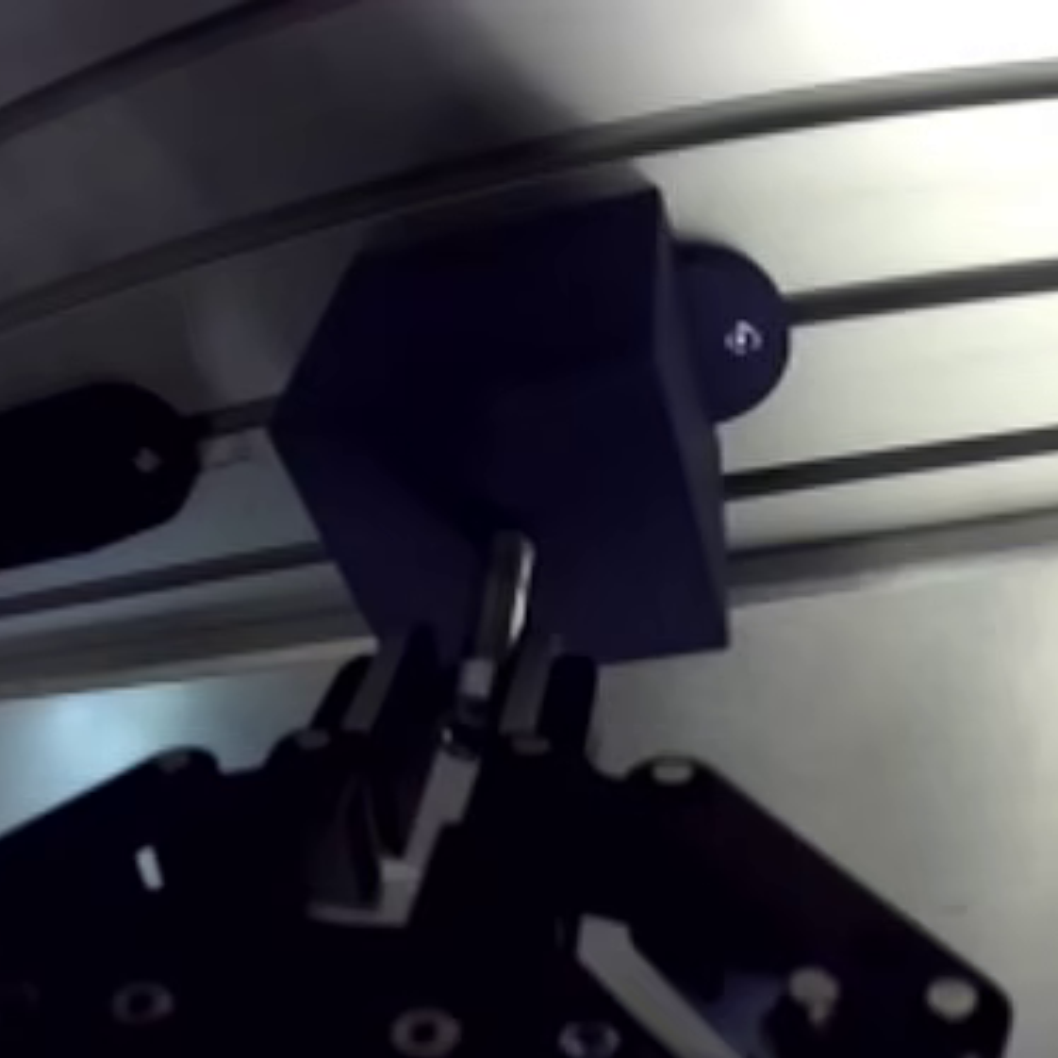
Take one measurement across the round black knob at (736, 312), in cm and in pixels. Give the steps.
Actual span ≈ 3.8 cm
Edges: (722, 245), (756, 405)
Span in the image = √((756 − 722)² + (405 − 245)²) = 164 px
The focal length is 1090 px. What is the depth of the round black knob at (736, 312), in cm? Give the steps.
Distance = focal length × actual span / span in the image = 1090 × 3.8 / 164 = 25.3 cm
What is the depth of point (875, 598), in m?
0.30
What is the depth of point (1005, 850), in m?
0.39
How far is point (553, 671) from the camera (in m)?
0.16
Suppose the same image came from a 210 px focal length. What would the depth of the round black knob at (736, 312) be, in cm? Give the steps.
Distance = focal length × actual span / span in the image = 210 × 3.8 / 164 = 4.9 cm
